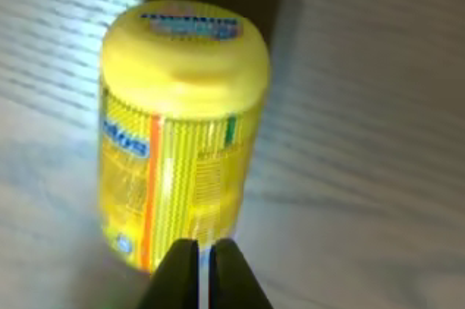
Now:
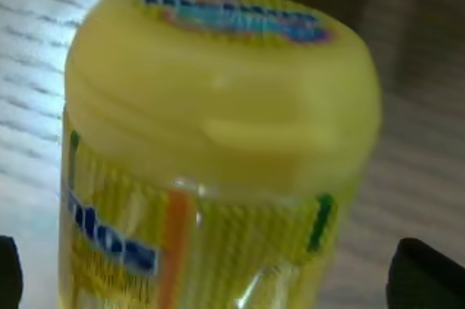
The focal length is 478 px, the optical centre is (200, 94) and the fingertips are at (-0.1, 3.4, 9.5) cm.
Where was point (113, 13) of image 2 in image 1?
[124, 24]
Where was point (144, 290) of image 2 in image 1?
[141, 166]
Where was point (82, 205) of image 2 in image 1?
[110, 124]
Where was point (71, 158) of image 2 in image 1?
[104, 101]
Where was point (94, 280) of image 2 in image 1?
[117, 164]
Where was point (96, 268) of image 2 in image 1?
[117, 157]
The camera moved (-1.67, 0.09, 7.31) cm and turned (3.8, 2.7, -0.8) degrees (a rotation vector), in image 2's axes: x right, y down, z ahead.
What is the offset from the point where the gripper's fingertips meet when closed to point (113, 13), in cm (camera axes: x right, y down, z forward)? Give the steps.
Same point in image 1: (124, 24)
Lens distortion: small
With the camera's turn undone = (124, 24) rotated by (-3.8, -2.7, 0.8) degrees = (102, 54)
Disparity in y = 54 - 13 = 41 px
Pixels from centre = 54 - 94 = -40 px
Depth = (focal length × move down - pixels from centre × move ahead) / disparity = (478 × 0.09 - (-40) × 7.31) / 41 = (43.02 - (-292.4)) / 41 = 335.42 / 41 = 8.2 cm
Right of the camera = (x - centre x) × depth / focal length = (113 - 200) × 8.2 / 478 = -1.5 cm
Down from the camera = (y - centre y) × depth / focal length = (13 - 94) × 8.2 / 478 = -1.4 cm
From the fingertips = (right, down, depth) - fingertips = (-1.5, -1.4, 8.2) - (-0.1, 3.4, 9.5) = (-1.4, -4.8, -1.3) cm
Is that point where the fingertips would close? no
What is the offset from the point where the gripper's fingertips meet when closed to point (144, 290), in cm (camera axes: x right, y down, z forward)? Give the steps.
Same point in image 1: (141, 166)
Lens distortion: small
With the camera's turn undone = (141, 166) rotated by (-3.8, -2.7, 0.8) degrees = (116, 198)
Disparity in y = 198 - 290 = -92 px
Pixels from centre = 198 - 94 = 104 px
Depth = (focal length × move down - pixels from centre × move ahead) / disparity = (478 × 0.09 - 104 × 7.31) / (-92) = (43.02 - 760.24) / (-92) = -717.22 / (-92) = 7.8 cm
Right of the camera = (x - centre x) × depth / focal length = (144 - 200) × 7.8 / 478 = -0.9 cm
Down from the camera = (y - centre y) × depth / focal length = (290 - 94) × 7.8 / 478 = 3.2 cm
From the fingertips = (right, down, depth) - fingertips = (-0.9, 3.2, 7.8) - (-0.1, 3.4, 9.5) = (-0.8, -0.2, -1.7) cm
Is that point where the fingertips would close? yes
